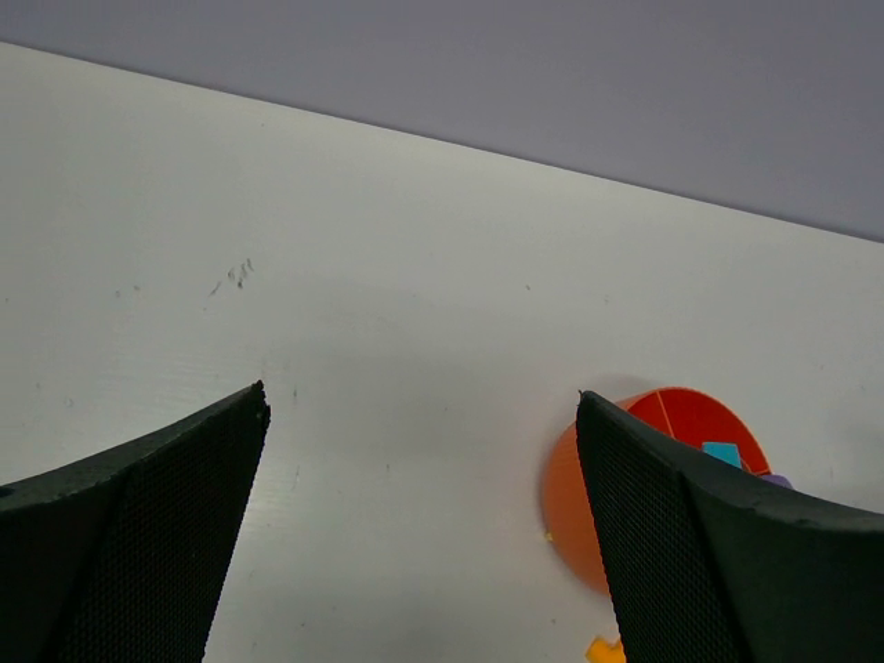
Query: With respect to the gripper, is the bowl near (567,497) located on the left or on the right?
A: right
B: left
Result: A
Query: How far forward of the tool tip is the bowl near (567,497), along the tool axis?
A: 6.5 cm
B: 3.3 cm
Result: A
